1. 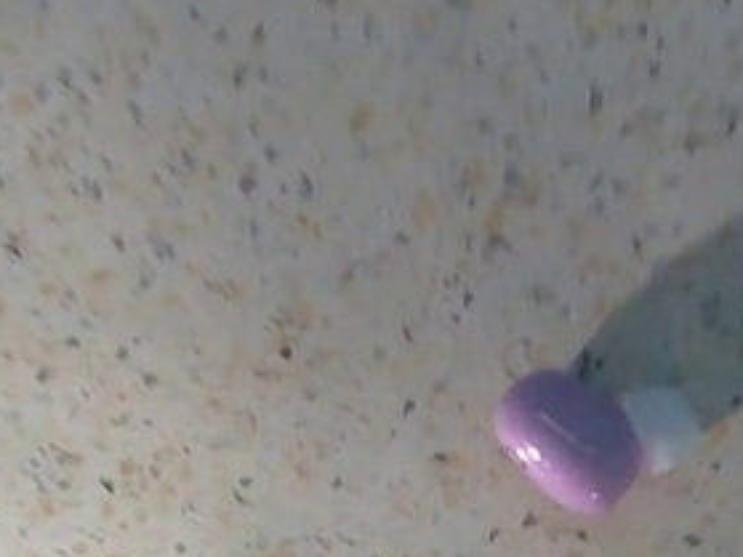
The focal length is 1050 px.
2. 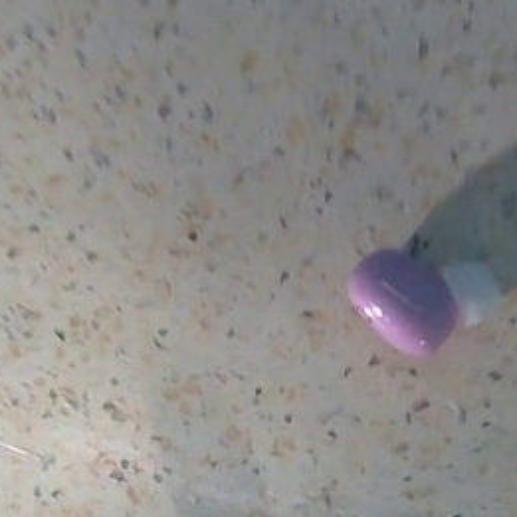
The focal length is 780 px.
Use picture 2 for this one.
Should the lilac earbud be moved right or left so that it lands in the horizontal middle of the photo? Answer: left
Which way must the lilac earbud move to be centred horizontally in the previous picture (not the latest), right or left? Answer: left
